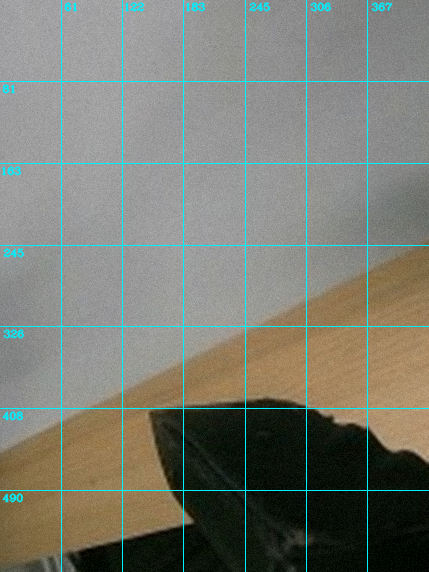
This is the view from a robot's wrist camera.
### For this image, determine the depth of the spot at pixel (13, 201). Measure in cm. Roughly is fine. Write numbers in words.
Twenty-eight centimetres

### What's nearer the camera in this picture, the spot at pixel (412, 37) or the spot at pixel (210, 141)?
The spot at pixel (412, 37)

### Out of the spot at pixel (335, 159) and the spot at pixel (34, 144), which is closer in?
The spot at pixel (335, 159)

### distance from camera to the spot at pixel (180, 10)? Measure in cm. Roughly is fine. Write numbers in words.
Twenty-one centimetres

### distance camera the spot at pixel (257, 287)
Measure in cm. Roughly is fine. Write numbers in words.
Twenty-one centimetres

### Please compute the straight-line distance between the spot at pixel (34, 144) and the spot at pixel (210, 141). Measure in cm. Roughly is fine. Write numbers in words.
Nine centimetres

